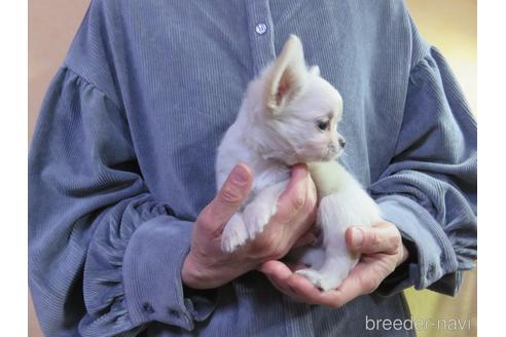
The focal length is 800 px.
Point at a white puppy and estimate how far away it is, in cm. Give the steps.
Position in the image: (286, 142)
Endpoints: (272, 64), (325, 288)
Size in pixels = sqrt((325 - 272)^2 + (288 - 64)^2) = 230 px
Real size: about 23.8 cm
Depth = focal length * real size / size in pixels = 800 * 23.8 / 230 = 82.8 cm
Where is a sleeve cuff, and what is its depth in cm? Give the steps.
Position in the image: (163, 275)
Endpoints: (149, 220), (174, 325)
Size in pixels = sqrt((174 - 149)^2 + (325 - 220)^2) = 108 px
Real size: about 12.1 cm
Depth = focal length * real size / size in pixels = 800 * 12.1 / 108 = 89.6 cm
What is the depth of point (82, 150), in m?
0.966
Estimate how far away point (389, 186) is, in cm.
93.1
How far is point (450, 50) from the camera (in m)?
0.954
